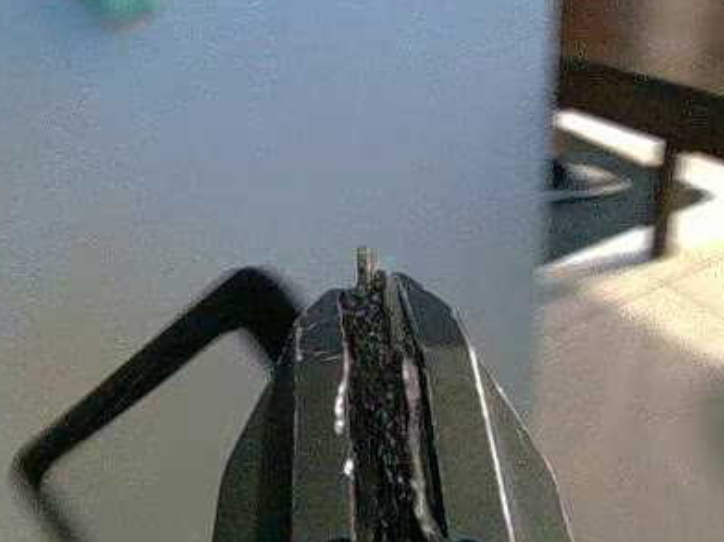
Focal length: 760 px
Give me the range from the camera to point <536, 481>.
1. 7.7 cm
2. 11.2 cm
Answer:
1
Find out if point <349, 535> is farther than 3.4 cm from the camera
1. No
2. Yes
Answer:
2
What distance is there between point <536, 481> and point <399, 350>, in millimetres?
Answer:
21 mm
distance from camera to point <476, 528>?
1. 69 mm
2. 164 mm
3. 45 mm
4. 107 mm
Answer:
1
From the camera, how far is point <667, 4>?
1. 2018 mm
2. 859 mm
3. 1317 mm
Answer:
2
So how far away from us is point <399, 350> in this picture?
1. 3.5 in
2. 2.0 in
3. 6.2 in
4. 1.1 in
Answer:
1
